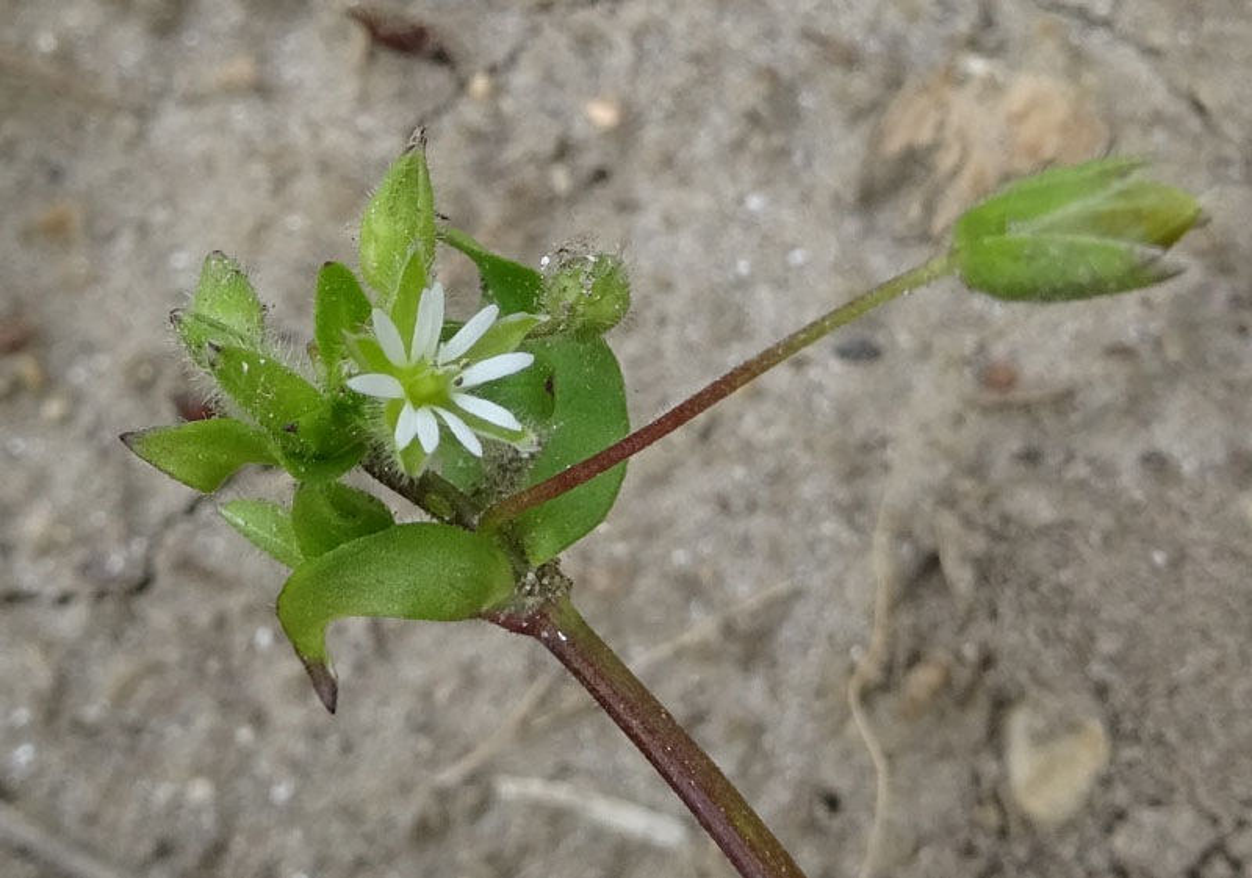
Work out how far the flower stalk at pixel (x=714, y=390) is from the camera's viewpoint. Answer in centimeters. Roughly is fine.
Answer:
around 5cm
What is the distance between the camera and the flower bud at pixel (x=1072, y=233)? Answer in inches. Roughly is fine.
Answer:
around 2in
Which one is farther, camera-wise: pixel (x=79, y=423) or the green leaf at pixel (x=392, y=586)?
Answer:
pixel (x=79, y=423)
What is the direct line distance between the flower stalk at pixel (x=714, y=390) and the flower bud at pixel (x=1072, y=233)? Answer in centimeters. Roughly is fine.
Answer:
around 1cm
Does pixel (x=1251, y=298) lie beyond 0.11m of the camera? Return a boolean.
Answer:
false
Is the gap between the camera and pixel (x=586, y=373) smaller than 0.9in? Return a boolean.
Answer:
false
